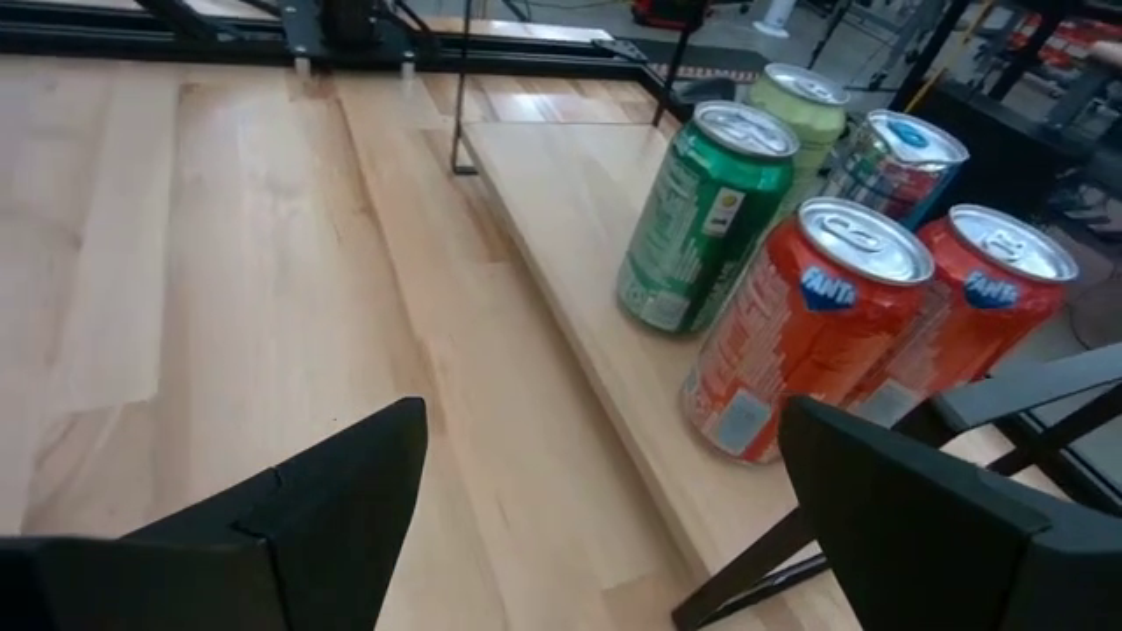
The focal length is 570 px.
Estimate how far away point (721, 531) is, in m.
0.256
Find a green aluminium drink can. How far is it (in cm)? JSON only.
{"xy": [723, 181], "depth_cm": 27.0}
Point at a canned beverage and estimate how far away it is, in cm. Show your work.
Pixel: (894, 172)
Endpoints: (850, 142), (937, 196)
Size in pixels = sqrt((937 - 850)**2 + (196 - 142)**2) = 102 px
Actual size ~ 5.1 cm
Depth = focal length * actual size / size in pixels = 570 * 5.1 / 102 = 28.5 cm
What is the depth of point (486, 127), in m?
0.480
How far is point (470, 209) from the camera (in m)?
0.474
